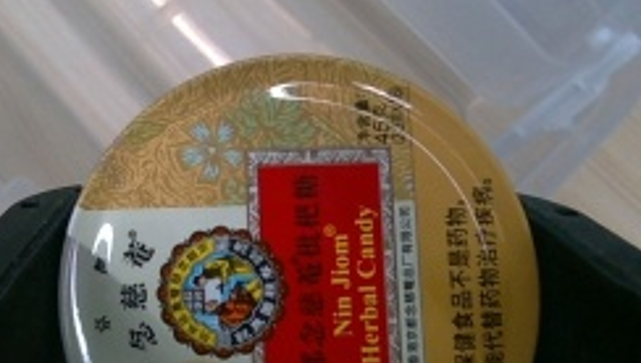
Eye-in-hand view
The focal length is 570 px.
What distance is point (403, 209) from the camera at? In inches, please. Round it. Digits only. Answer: 3
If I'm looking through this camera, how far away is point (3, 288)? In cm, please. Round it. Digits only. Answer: 6
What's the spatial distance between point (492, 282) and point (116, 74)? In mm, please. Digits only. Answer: 211
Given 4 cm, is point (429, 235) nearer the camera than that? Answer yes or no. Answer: No
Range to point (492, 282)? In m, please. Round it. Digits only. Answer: 0.08
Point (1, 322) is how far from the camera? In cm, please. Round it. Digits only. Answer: 6
